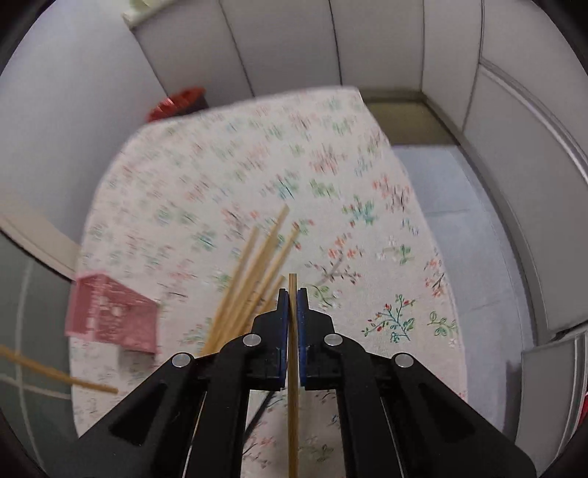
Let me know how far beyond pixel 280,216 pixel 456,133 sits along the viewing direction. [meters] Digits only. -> 0.378
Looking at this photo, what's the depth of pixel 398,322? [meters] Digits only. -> 0.188
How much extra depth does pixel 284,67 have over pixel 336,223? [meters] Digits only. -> 0.503
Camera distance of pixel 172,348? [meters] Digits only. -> 0.219
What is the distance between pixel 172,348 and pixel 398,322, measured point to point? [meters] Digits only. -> 0.250
